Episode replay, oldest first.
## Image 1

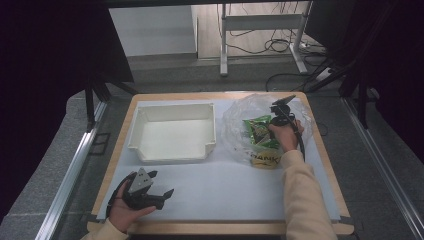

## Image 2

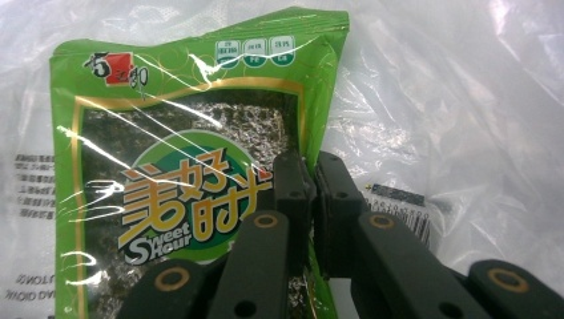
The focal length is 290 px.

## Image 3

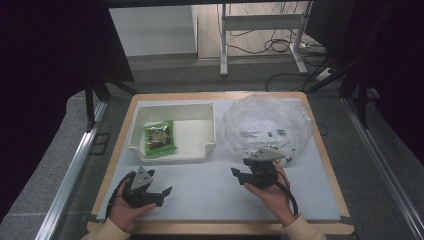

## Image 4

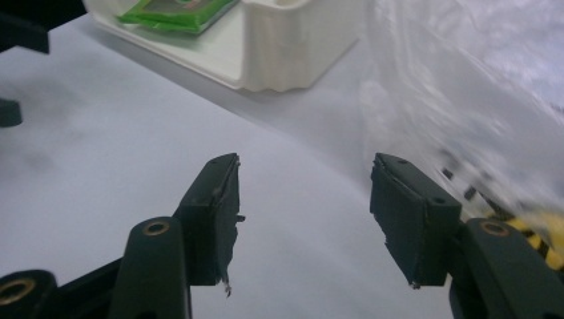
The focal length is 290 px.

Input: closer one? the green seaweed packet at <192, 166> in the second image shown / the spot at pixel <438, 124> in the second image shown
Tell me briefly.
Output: The green seaweed packet at <192, 166> in the second image shown sits closer.
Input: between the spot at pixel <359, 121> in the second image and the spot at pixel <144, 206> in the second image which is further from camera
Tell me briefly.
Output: The spot at pixel <359, 121> in the second image is the more distant one.
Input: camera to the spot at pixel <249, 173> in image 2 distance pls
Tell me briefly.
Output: Maybe 3.6 inches.
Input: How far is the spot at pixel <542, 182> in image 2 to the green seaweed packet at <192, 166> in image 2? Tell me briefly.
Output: Just about 4.8 inches.
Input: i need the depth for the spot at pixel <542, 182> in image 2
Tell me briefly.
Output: Close to 4.0 inches.
